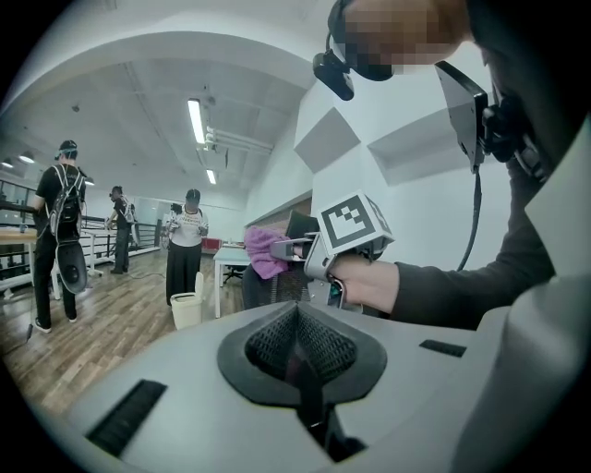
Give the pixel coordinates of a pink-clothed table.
Not in the image
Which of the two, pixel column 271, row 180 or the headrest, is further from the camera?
No headrest in this image
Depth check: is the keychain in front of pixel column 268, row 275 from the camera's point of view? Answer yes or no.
Not in the image
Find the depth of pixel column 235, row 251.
217 centimeters
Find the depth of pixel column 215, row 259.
147 centimeters
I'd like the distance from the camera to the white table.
150 centimeters
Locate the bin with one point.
column 186, row 310
